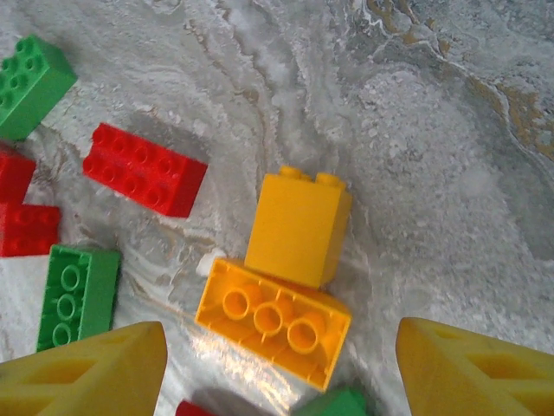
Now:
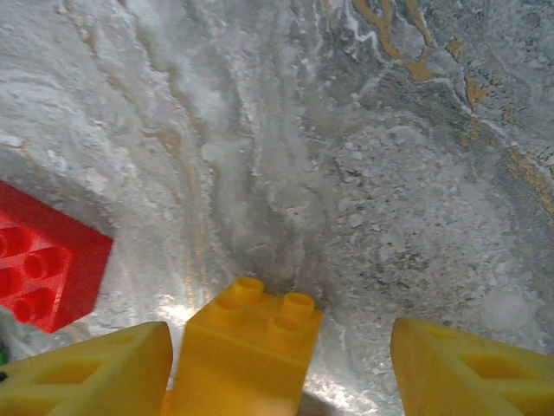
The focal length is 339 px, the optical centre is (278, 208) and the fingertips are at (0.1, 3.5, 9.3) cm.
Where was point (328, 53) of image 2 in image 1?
[353, 34]
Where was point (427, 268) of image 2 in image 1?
[422, 158]
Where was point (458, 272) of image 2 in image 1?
[443, 159]
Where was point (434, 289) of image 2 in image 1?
[428, 173]
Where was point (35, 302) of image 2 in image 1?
[160, 192]
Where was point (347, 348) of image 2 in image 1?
[370, 222]
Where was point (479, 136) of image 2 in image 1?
[449, 72]
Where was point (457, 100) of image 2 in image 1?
[434, 52]
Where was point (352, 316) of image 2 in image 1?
[373, 198]
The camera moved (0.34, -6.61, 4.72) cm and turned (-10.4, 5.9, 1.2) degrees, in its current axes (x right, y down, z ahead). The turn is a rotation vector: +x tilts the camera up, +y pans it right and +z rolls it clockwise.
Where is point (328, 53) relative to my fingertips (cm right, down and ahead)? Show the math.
Match in image 1: (353, 34)
Lens distortion: small
Without the rotation = (353, 34) rotated by (10.4, -5.9, -1.2) degrees = (319, -50)
Parallax in y = -50 - 53 = -103 px
Pixels from centre = -50 - 208 = -258 px
Depth = (focal length × move down - pixels from centre × move ahead) / parallax = (339 × (-6.61) - (-258) × 4.72) / (-103) = (-2240.79 - (-1217.76)) / (-103) = -1023.03 / (-103) = 9.9 cm
Right of the camera = (x - centre x) × depth / focal length = (328 - 278) × 9.9 / 339 = 1.5 cm
Down from the camera = (y - centre y) × depth / focal length = (53 - 208) × 9.9 / 339 = -4.5 cm
From the fingertips = (right, down, depth) - fingertips = (1.5, -4.5, 9.9) - (0.1, 3.5, 9.3) = (1.4, -8.0, 0.6) cm
Between the fingers? no
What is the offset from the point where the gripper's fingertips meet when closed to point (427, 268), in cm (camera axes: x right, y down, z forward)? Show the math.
Match in image 1: (422, 158)
Lens distortion: small
Without the rotation = (422, 158) rotated by (10.4, -5.9, -1.2) degrees = (386, 93)
Parallax in y = 93 - 268 = -175 px
Pixels from centre = 93 - 208 = -115 px
Depth = (focal length × move down - pixels from centre × move ahead) / parallax = (339 × (-6.61) - (-115) × 4.72) / (-175) = (-2240.79 - (-542.8)) / (-175) = -1697.99 / (-175) = 9.7 cm
Right of the camera = (x - centre x) × depth / focal length = (427 - 278) × 9.7 / 339 = 4.3 cm
Down from the camera = (y - centre y) × depth / focal length = (268 - 208) × 9.7 / 339 = 1.7 cm
From the fingertips = (right, down, depth) - fingertips = (4.3, 1.7, 9.7) - (0.1, 3.5, 9.3) = (4.2, -1.8, 0.4) cm
Between the fingers? maybe
